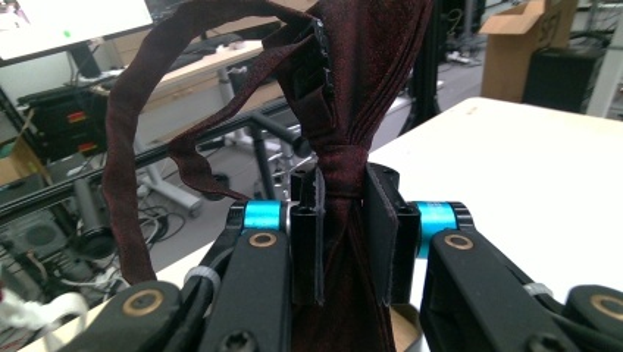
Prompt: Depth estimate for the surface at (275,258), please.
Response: 6.2 centimetres

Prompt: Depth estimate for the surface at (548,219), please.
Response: 33.1 centimetres

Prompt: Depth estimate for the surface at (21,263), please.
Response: 109.6 centimetres

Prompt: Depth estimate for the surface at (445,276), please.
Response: 6.0 centimetres

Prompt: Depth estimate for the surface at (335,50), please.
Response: 9.5 centimetres

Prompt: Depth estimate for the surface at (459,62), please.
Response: 304.2 centimetres

